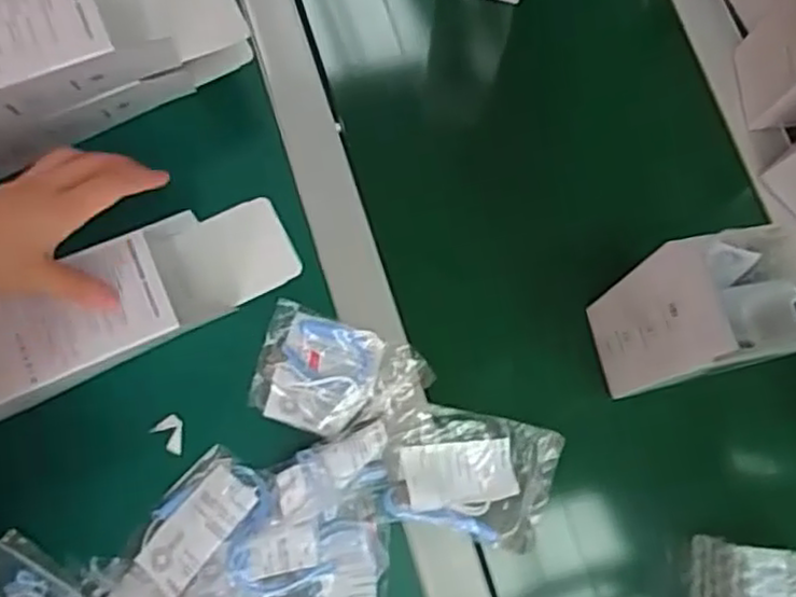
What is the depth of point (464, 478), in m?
0.498
